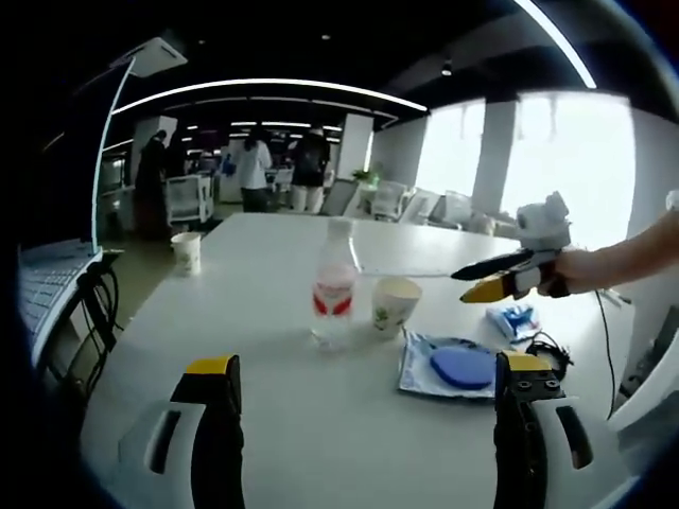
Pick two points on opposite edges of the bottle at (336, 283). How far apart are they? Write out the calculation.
True size ~ 4.3 cm
Edges: (315, 280), (353, 286)
Size in pixels = sqrt((353 - 315)**2 + (286 - 280)**2) = 38 px
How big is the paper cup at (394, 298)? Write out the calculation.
True size ~ 8.8 cm
Edges: (378, 329), (405, 278)
Size in pixels = sqrt((405 - 378)**2 + (329 - 278)**2) = 58 px
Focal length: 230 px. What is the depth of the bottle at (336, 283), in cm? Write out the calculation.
Depth = focal length * true size / size in pixels = 230 * 4.3 / 38 = 26.0 cm
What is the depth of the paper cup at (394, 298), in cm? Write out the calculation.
Depth = focal length * true size / size in pixels = 230 * 8.8 / 58 = 34.9 cm
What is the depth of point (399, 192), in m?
3.293
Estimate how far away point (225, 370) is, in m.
0.077
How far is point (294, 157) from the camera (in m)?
2.448
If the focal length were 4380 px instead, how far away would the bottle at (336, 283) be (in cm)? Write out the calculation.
Depth = focal length * true size / size in pixels = 4380 * 4.3 / 38 = 495.6 cm
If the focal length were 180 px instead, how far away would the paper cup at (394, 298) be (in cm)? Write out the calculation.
Depth = focal length * true size / size in pixels = 180 * 8.8 / 58 = 27.3 cm
